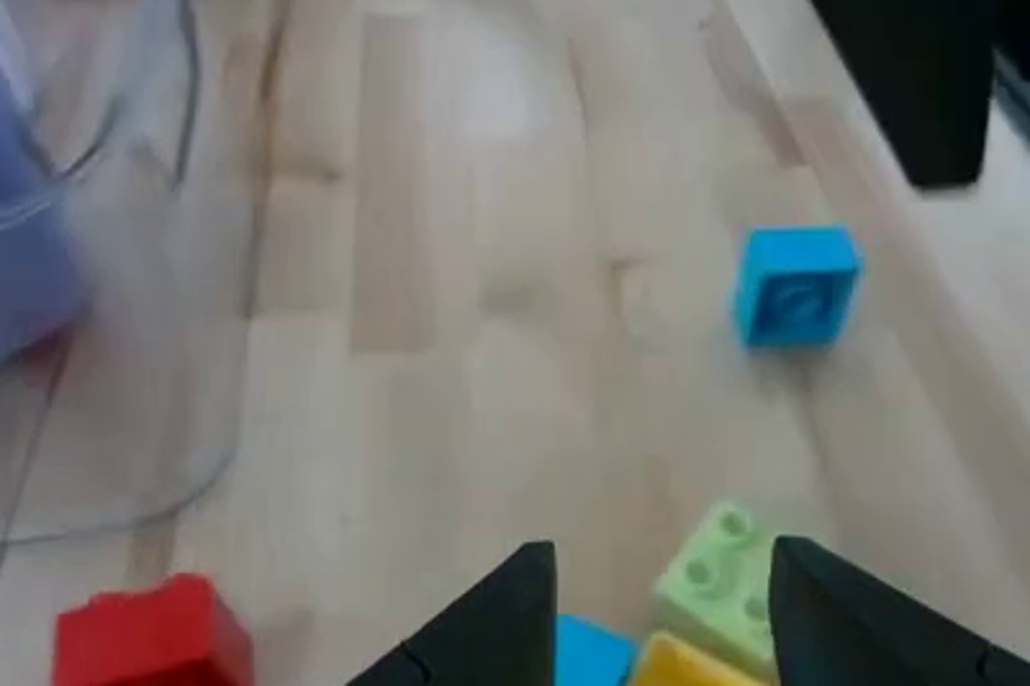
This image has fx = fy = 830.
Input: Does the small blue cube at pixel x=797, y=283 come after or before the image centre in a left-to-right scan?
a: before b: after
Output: b
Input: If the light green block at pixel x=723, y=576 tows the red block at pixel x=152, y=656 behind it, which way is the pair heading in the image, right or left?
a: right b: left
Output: a
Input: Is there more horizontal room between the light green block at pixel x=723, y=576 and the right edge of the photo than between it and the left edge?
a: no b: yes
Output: a
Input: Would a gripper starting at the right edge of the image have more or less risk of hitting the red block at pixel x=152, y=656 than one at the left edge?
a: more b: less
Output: b
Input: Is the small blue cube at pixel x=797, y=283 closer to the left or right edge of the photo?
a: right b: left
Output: a
